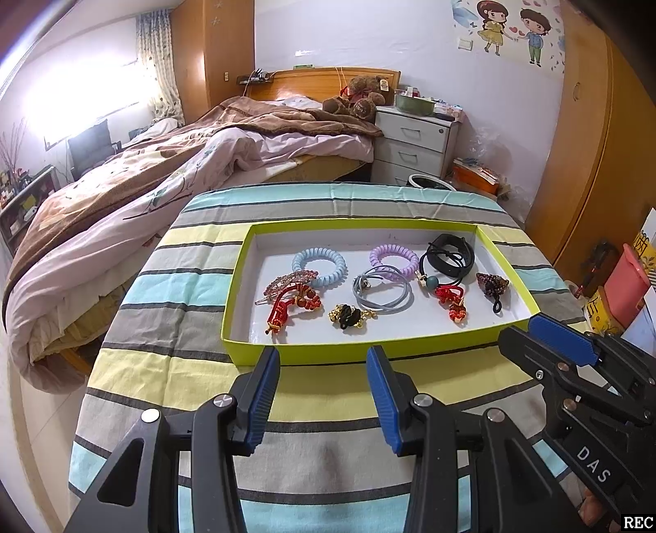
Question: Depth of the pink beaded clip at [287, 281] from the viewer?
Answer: Around 8.8 in

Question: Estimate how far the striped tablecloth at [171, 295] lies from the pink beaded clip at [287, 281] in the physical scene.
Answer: Around 4.9 in

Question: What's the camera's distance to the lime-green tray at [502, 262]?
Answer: Around 9.2 in

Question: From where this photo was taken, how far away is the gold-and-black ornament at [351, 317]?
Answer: Around 7.9 in

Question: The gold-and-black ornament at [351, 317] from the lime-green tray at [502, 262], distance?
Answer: Around 7.5 in

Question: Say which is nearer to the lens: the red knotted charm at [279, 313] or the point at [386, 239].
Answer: The red knotted charm at [279, 313]

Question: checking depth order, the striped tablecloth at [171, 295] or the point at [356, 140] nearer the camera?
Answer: The striped tablecloth at [171, 295]

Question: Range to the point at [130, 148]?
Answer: Around 48.2 in

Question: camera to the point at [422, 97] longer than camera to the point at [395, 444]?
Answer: Yes

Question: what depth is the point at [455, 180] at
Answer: Around 46.2 in

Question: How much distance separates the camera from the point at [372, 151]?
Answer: Around 45.4 in

